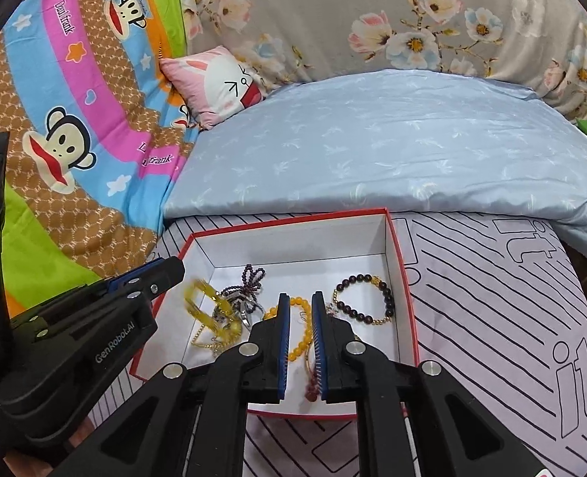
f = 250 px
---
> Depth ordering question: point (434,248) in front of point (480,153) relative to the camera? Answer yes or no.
yes
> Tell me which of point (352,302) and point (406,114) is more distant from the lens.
point (406,114)
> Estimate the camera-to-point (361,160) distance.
362 millimeters
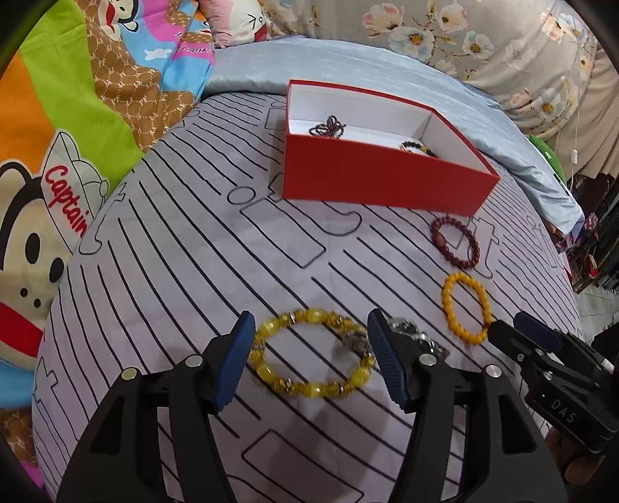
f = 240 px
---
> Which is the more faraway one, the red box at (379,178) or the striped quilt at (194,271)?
the red box
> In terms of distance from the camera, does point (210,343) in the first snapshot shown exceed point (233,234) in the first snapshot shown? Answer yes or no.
no
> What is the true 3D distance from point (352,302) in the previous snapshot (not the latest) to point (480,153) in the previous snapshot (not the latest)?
340 millimeters
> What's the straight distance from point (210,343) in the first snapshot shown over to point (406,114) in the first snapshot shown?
582 millimeters
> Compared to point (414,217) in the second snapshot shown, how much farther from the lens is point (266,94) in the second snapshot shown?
141 millimeters
